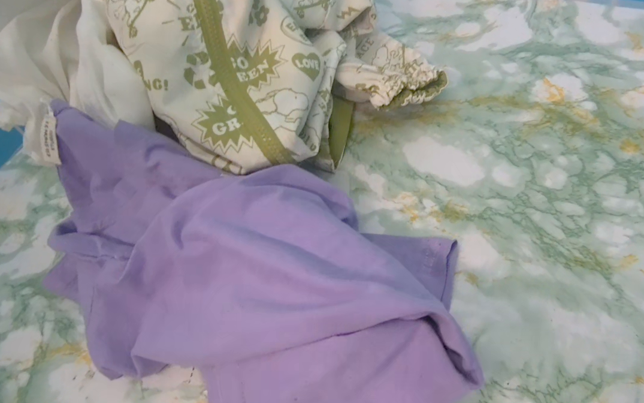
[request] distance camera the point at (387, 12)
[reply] Somewhere near 51.2 cm.
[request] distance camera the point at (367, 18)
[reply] Somewhere near 45.6 cm.
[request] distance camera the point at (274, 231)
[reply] Somewhere near 30.4 cm.
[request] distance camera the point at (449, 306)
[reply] Somewhere near 29.4 cm.
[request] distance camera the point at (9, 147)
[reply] Somewhere near 66.8 cm.
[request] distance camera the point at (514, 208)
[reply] Somewhere near 31.2 cm.
